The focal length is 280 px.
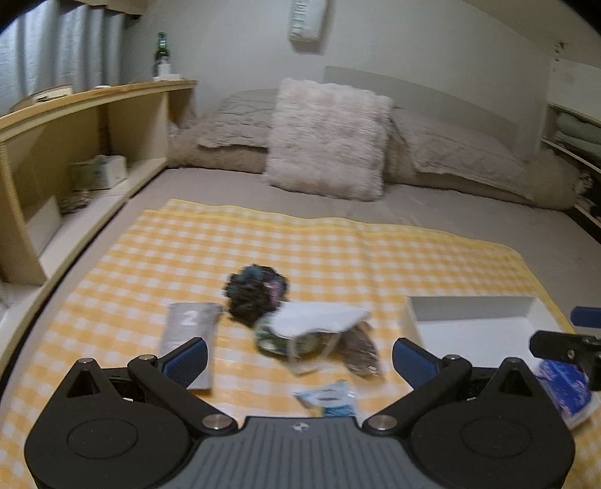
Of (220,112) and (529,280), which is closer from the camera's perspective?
(529,280)

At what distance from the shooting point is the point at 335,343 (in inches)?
14.30

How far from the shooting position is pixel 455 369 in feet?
0.273

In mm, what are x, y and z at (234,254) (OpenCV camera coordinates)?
(-123, -38, 518)

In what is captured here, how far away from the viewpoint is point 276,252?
21.40 inches

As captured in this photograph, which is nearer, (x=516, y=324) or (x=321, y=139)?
(x=516, y=324)

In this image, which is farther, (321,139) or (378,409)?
(321,139)

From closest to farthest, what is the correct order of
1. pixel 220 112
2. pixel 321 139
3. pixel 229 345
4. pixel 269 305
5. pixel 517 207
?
pixel 229 345 → pixel 269 305 → pixel 321 139 → pixel 220 112 → pixel 517 207

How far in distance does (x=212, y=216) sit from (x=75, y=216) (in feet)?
1.146

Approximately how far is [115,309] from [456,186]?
1.151 m

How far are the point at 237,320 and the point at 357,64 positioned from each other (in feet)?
3.934

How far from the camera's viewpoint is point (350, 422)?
0.062m

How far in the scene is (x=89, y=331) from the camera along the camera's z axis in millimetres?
304

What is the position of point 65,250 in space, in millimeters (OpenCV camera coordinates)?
(-451, -46, 400)

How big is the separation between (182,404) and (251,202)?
68.4cm

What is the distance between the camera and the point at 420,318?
41.4 centimetres

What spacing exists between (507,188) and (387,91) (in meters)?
0.694

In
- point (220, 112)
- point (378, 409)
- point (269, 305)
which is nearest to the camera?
point (378, 409)

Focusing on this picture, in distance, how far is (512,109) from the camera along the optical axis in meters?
1.026

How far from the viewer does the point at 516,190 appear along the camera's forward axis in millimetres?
938

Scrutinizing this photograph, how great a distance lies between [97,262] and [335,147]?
0.664 meters

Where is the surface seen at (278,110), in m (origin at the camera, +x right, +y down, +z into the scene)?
(-0.066, -0.503, 0.753)

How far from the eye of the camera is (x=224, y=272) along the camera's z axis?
18.46 inches
